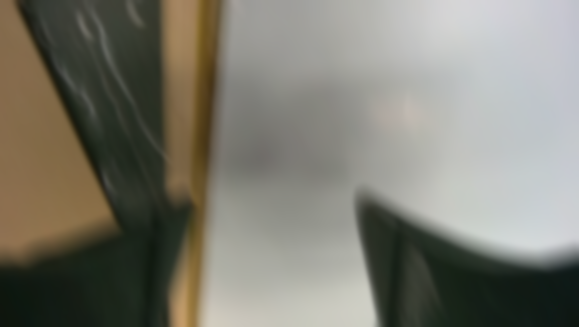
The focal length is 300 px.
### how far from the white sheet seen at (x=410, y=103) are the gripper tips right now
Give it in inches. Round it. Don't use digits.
three inches

